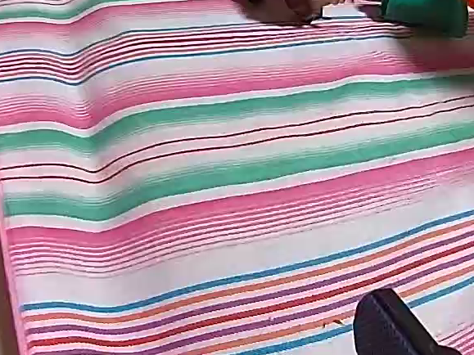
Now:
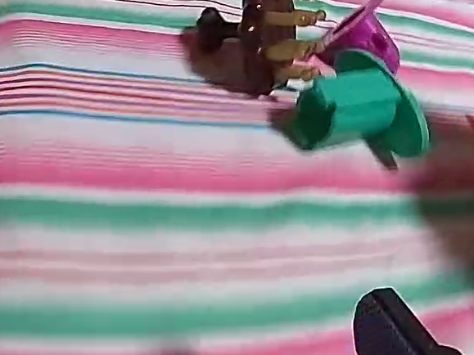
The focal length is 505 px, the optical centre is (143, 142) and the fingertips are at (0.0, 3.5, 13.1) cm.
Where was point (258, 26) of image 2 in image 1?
out of view
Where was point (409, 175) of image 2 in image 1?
[434, 60]
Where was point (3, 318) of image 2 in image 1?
[155, 189]
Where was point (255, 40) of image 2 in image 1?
out of view
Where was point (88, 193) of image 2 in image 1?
[194, 102]
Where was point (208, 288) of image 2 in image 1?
[303, 142]
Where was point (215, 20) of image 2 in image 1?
out of view
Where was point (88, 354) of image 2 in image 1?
[227, 197]
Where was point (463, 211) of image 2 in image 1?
out of view
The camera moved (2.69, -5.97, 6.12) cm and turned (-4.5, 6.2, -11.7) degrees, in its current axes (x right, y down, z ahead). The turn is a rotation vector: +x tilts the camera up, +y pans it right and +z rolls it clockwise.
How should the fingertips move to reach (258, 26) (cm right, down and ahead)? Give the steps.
In image 1: out of view, so can't triangulate
Depth by eye ≈ 23.7 cm
Right of the camera ≈ 5.6 cm
Down from the camera ≈ -5.6 cm
Offset = (right, down, depth) − fingertips = (5.6, -5.6, 23.7) − (0.0, 3.5, 13.1) = (5.6, -9.1, 10.6) cm
Between the fingers? no
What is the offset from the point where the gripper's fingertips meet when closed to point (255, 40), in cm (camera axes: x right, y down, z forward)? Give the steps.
In image 1: out of view, so can't triangulate
Depth by eye ≈ 24.1 cm
Right of the camera ≈ 5.5 cm
Down from the camera ≈ -5.0 cm
Offset = (right, down, depth) − fingertips = (5.5, -5.0, 24.1) − (0.0, 3.5, 13.1) = (5.5, -8.5, 11.0) cm
Between the fingers? no
